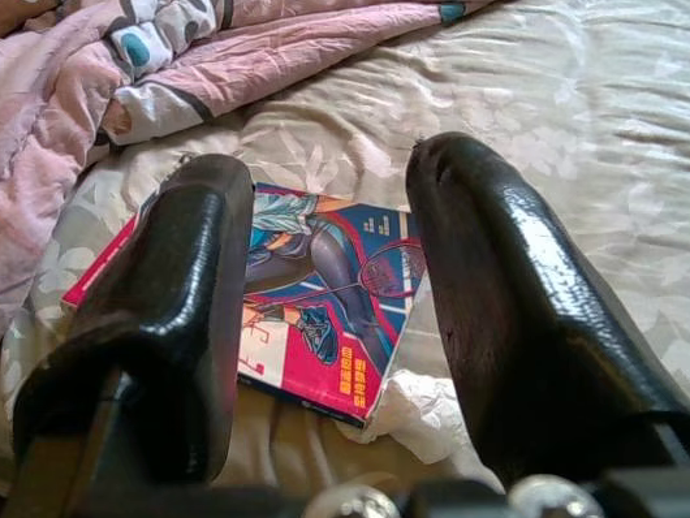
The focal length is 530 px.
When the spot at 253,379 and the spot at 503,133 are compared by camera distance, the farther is the spot at 503,133.
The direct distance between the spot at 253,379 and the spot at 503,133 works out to 31.6 cm.
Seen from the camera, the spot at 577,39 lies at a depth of 58.7 cm.
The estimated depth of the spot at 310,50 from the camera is 51.6 cm.
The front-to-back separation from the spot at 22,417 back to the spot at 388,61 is 48.6 cm.
